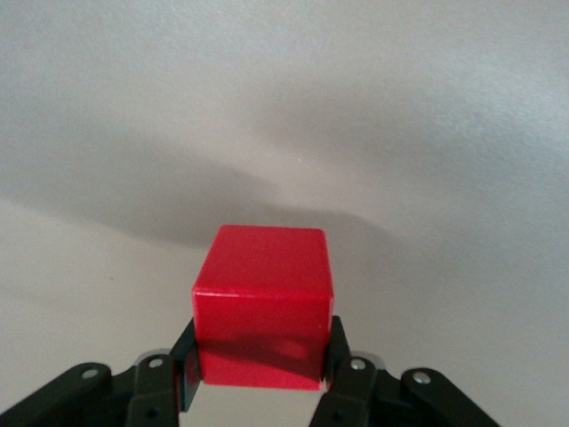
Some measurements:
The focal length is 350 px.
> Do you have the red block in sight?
Yes.
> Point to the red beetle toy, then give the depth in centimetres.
I can't tell, because I don't see any red beetle toy.
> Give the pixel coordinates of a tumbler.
No tumbler in view, so I can't say.
